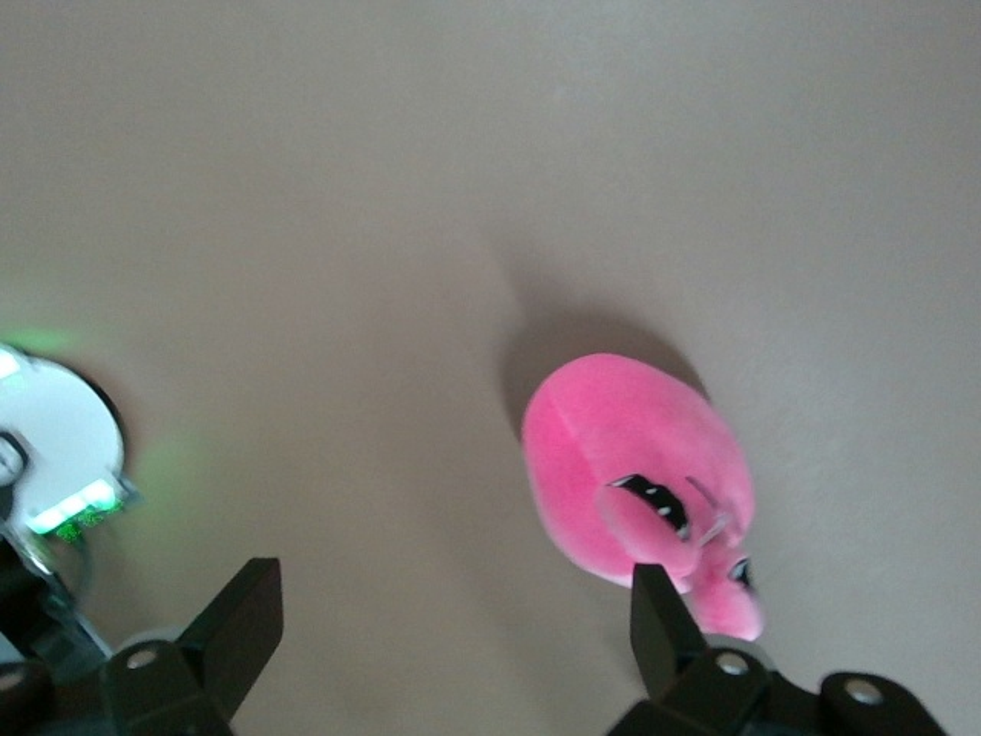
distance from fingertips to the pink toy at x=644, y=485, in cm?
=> 17.6
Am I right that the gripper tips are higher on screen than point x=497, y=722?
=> yes
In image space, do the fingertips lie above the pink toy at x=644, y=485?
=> no
